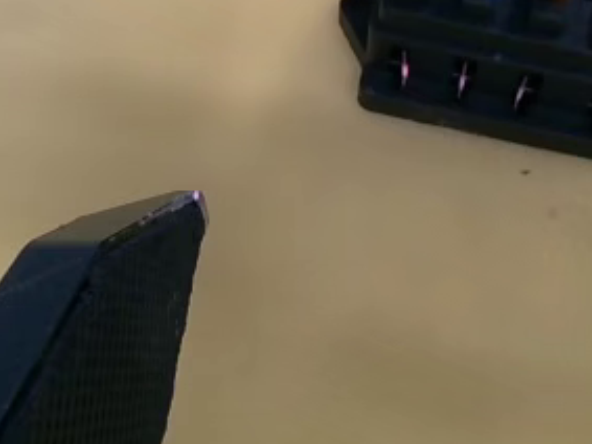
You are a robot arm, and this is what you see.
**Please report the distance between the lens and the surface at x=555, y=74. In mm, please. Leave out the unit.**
184

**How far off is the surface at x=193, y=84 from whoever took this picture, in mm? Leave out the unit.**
218

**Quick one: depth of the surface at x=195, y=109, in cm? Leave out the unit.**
21.4

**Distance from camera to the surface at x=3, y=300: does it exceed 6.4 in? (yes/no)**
No.

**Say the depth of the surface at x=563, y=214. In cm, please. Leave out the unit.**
19.5

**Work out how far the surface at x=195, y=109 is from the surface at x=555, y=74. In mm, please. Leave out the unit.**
91

